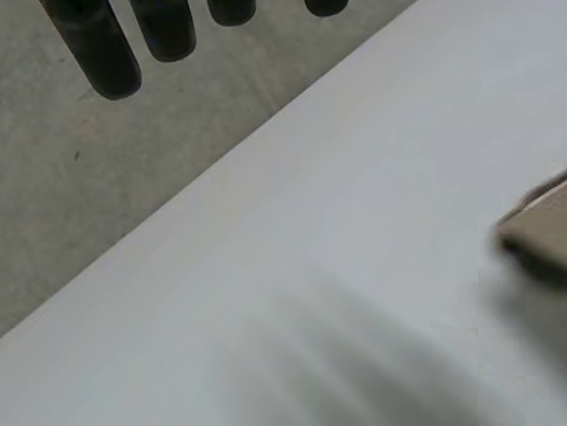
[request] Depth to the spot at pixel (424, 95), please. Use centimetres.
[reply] ~52.3 centimeters
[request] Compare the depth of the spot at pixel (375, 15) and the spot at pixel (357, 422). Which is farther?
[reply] the spot at pixel (375, 15)
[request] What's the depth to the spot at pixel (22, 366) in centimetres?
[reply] ~55.2 centimeters
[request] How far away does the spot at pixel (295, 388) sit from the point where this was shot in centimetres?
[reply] ~32.9 centimeters
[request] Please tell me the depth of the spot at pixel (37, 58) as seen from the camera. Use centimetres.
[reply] ~58.9 centimeters
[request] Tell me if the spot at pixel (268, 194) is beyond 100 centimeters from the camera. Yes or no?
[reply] no
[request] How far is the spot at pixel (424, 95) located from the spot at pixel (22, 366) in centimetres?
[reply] ~44.3 centimeters
